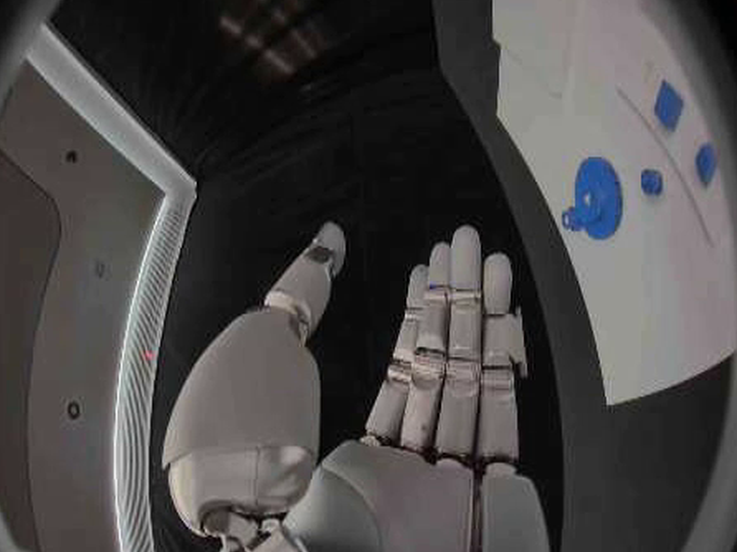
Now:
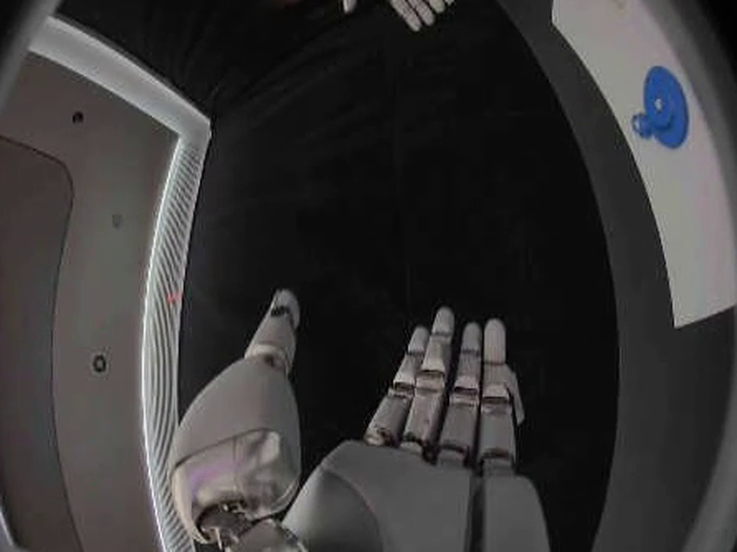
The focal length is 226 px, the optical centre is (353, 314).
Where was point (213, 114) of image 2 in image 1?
[199, 178]
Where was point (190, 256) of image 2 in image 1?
[168, 316]
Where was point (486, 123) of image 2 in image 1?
[446, 203]
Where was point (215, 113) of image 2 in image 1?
[201, 176]
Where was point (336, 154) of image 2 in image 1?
[308, 233]
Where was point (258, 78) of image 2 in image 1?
[242, 148]
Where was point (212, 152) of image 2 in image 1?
[195, 215]
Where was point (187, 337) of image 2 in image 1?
[161, 396]
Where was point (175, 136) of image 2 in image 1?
[162, 194]
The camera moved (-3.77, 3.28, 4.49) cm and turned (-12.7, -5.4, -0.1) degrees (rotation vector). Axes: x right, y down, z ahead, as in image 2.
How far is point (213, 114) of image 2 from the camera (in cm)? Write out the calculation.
Same point in image 1: (199, 178)
Lens distortion: too large to triangulate
Depth by eye ~ 123.8 cm
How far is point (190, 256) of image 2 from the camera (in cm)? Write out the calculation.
Same point in image 1: (168, 316)
Lens distortion: too large to triangulate
Depth by eye ~ 120.6 cm
